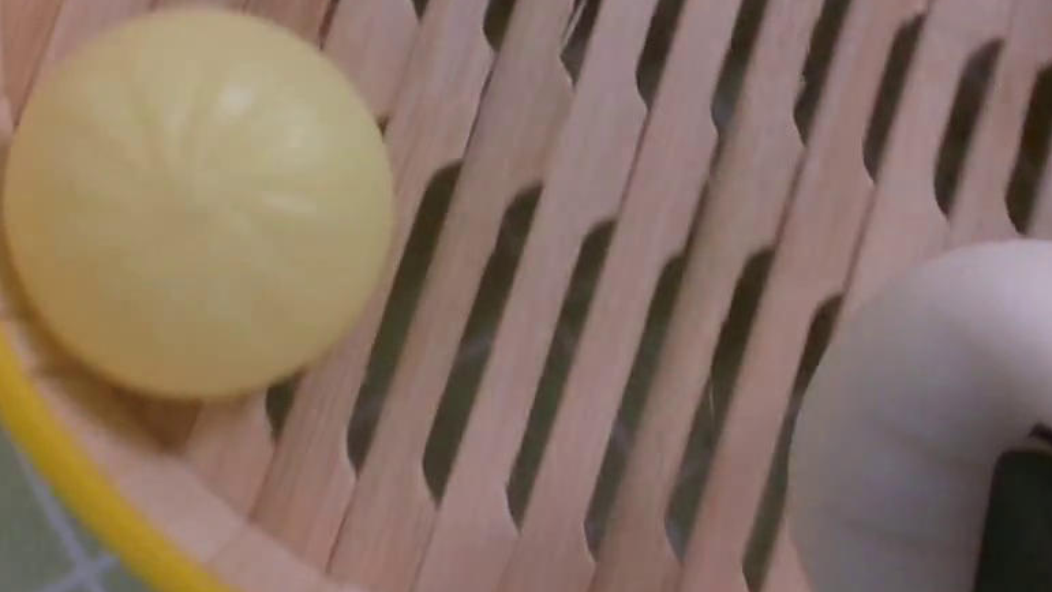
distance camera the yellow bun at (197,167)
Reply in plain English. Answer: 7.0 in or so.
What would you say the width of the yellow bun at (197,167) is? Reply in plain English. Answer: That'd be about 2.2 in.
